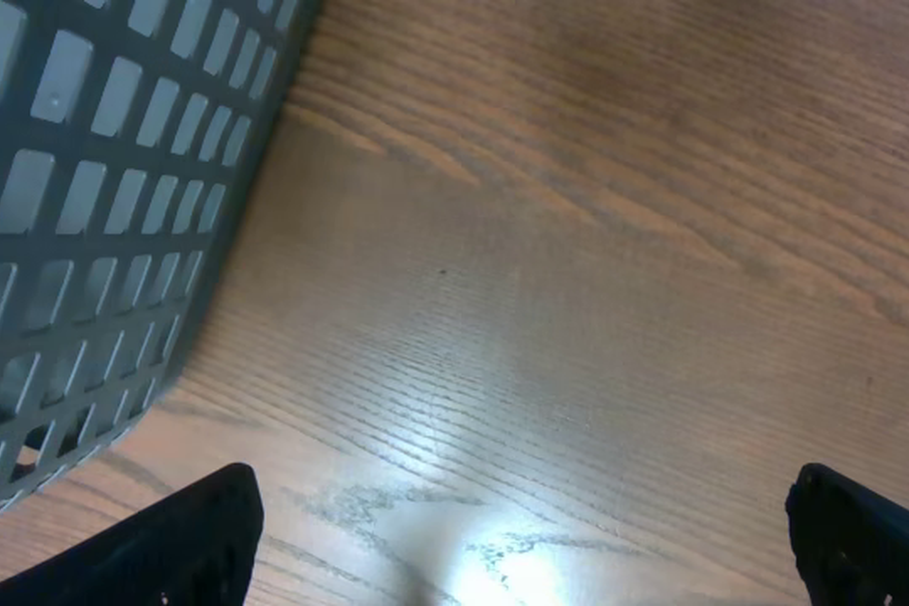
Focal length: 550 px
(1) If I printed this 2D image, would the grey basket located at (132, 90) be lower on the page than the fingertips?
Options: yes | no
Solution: no
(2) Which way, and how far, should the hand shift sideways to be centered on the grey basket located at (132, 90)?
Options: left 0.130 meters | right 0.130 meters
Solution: left 0.130 meters
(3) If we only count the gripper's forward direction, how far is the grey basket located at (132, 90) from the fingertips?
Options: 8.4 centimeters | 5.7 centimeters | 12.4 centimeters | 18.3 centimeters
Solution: 12.4 centimeters
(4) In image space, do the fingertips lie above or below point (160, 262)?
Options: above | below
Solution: below
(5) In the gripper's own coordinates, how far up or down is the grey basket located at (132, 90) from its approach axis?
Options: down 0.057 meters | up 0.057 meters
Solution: up 0.057 meters
